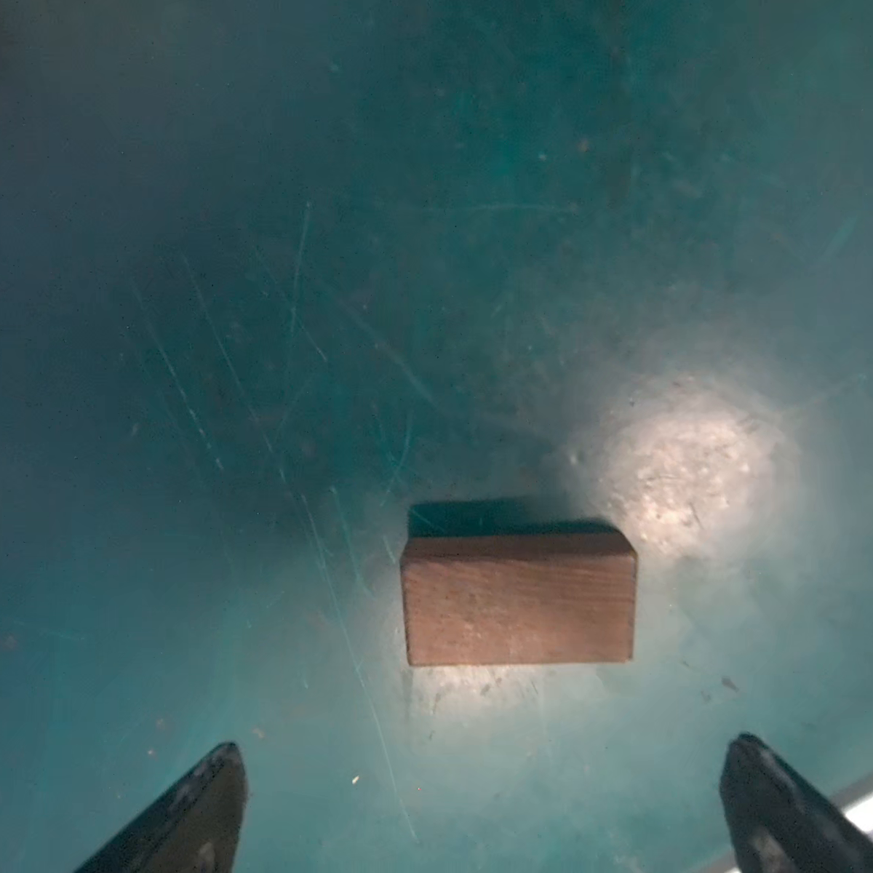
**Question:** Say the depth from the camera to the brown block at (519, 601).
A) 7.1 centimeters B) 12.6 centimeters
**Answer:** B

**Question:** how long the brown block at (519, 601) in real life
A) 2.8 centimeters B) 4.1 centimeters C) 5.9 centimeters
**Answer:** C

